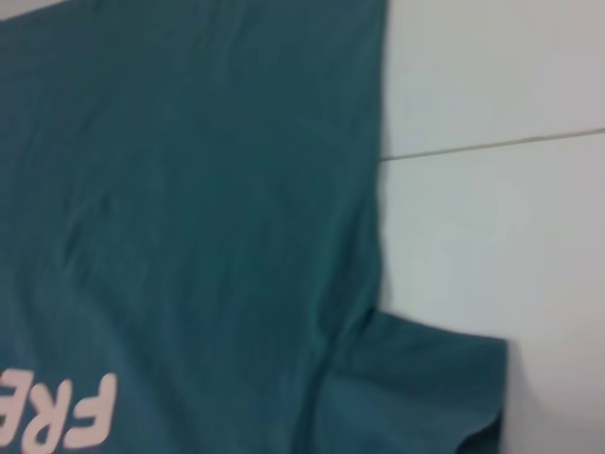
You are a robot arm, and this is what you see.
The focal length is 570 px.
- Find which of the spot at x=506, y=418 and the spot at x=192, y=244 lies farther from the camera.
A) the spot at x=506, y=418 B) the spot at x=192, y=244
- B
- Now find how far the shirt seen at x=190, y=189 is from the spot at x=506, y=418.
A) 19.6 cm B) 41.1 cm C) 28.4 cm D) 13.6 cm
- C
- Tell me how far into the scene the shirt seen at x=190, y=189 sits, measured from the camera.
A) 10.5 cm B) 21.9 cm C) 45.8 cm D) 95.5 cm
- C
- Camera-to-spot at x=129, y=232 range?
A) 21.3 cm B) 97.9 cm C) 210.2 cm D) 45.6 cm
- D
